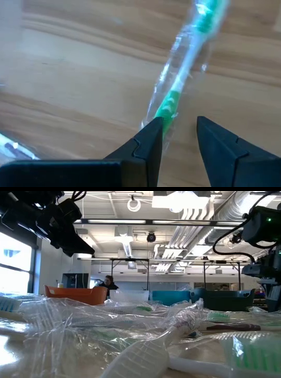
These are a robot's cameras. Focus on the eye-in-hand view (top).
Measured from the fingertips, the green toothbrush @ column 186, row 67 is 1.4 inches away.
